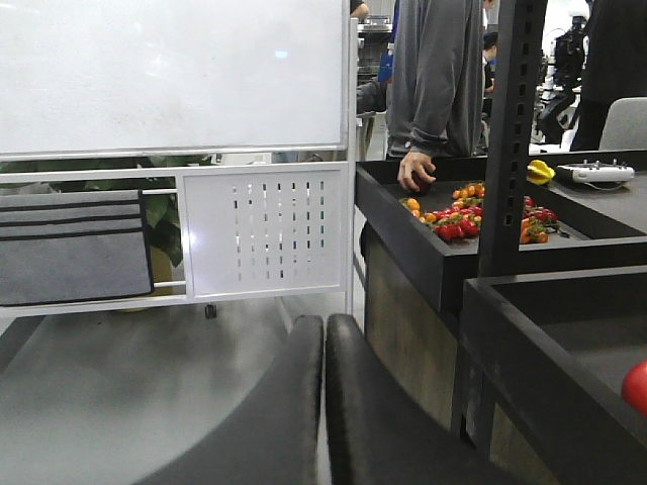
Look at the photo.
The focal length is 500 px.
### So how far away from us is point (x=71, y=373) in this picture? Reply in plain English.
Relative to the camera, point (x=71, y=373) sits at a depth of 69.2 inches.

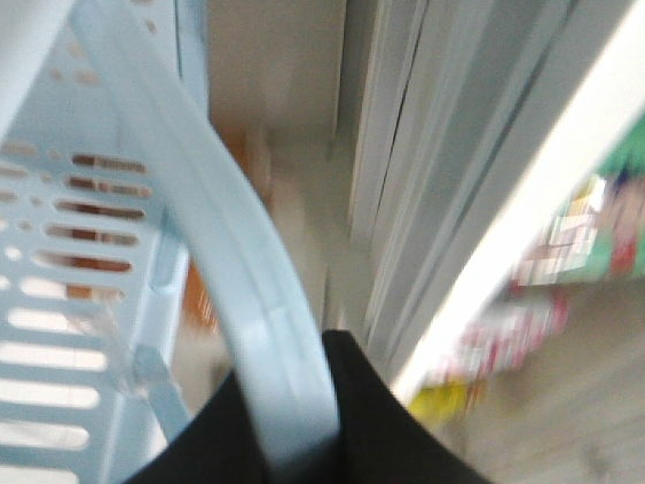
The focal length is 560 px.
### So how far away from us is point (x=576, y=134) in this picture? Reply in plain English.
Relative to the camera, point (x=576, y=134) sits at a depth of 5.3 inches.

